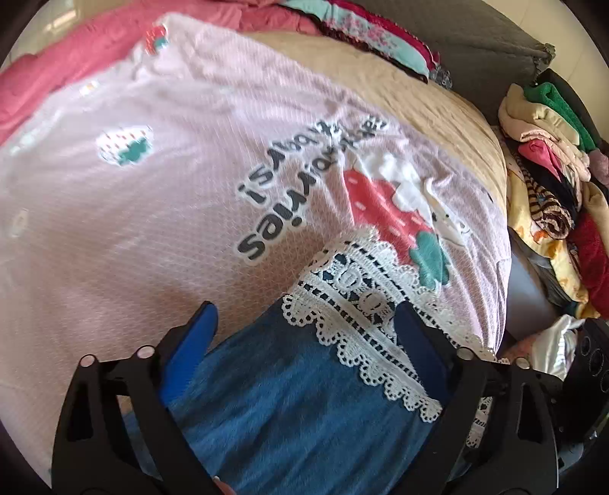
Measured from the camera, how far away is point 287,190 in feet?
0.538

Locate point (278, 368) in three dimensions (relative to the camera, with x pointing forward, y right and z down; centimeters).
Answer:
(9.8, -1.2, 5.9)

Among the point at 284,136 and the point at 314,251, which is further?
the point at 284,136

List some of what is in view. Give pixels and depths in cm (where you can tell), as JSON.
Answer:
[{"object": "pink strawberry-print sheet", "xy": [152, 213], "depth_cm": 14.2}, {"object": "white lace hem", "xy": [365, 320]}, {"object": "pink quilt", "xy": [57, 65]}]

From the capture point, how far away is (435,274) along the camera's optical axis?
0.493ft

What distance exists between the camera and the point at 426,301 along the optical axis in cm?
12.3

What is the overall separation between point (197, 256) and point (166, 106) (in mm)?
194

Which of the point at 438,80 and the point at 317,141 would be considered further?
the point at 438,80

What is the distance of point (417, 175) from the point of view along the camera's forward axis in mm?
227

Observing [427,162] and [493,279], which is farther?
[427,162]

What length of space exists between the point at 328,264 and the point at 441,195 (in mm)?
184

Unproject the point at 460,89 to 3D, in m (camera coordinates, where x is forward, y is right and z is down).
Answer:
(0.722, 0.719, -0.703)

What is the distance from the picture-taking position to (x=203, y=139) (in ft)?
0.589

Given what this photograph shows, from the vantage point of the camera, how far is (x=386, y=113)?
0.298 m

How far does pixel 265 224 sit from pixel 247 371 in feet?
0.309

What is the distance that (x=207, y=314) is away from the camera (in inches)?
3.86

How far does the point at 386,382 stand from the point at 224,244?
0.129 metres

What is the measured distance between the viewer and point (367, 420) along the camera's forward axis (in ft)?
0.311
